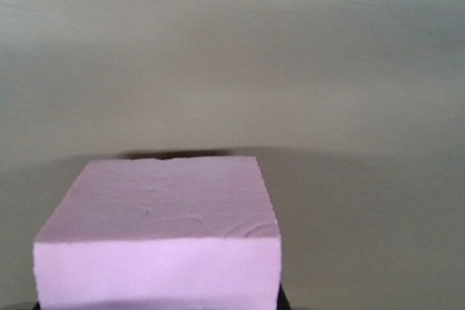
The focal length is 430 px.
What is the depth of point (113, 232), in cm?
10.9
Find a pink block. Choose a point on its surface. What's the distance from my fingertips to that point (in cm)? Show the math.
Where the fingertips would meet: at (170, 294), depth ≈ 16.4 cm
Pink block: at (158, 251), depth ≈ 10.5 cm
Forward = object depth − fingertip depth = 10.5 − 16.4 = -5.9 cm
Right of the fingertips ≈ 0.1 cm
Down from the fingertips ≈ -3.3 cm
Distance = √(forward² + right² + down²) = √((-5.9)² + 0.1² + (-3.3)²) = 6.8 cm
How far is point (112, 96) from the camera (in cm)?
17.1
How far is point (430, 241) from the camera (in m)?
0.18
